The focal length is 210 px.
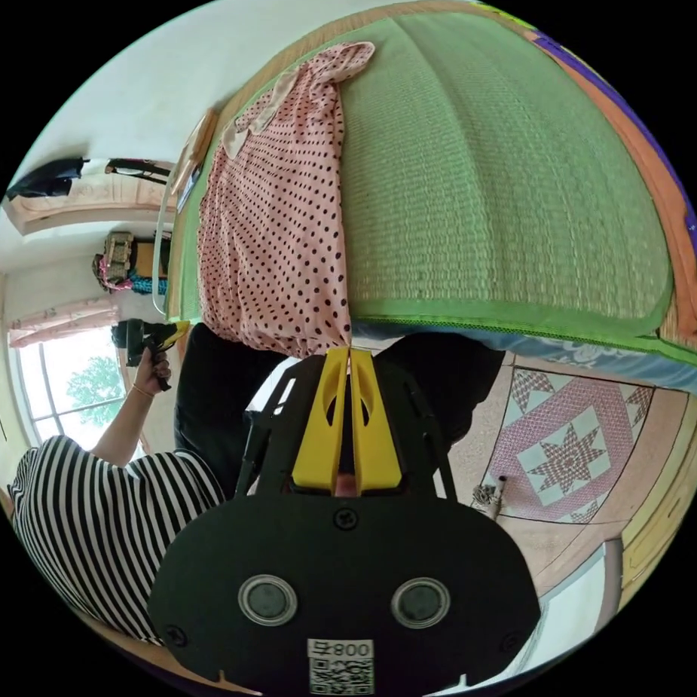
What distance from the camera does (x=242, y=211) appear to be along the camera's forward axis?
0.945 ft

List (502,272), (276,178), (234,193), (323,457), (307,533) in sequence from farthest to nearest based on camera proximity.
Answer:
(234,193), (276,178), (502,272), (323,457), (307,533)

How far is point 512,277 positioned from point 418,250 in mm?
73

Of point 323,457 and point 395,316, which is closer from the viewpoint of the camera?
point 323,457

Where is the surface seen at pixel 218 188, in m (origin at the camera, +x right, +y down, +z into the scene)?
(-0.296, -0.371, 0.348)

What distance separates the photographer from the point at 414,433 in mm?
72

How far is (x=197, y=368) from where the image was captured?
1.350ft

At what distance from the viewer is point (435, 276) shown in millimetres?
145

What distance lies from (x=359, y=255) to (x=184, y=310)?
2.375ft

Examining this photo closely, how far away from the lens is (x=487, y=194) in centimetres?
10.9

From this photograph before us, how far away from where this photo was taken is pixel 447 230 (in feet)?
0.440

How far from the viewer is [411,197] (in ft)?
0.477

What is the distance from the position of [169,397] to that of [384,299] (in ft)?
11.509

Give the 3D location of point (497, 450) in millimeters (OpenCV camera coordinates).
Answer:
(509, 337, 560)

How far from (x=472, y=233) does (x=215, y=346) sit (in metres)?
0.501

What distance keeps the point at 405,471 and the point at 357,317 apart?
0.470 feet

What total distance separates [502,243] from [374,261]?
0.341 ft

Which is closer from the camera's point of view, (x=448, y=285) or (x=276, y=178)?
(x=448, y=285)

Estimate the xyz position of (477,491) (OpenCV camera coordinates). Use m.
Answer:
(0.490, 0.530, 0.595)

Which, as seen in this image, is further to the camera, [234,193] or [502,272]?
[234,193]

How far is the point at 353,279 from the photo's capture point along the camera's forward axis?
0.187m

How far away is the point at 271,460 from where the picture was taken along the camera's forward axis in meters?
0.061

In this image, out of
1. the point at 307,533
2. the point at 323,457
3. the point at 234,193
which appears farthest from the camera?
the point at 234,193
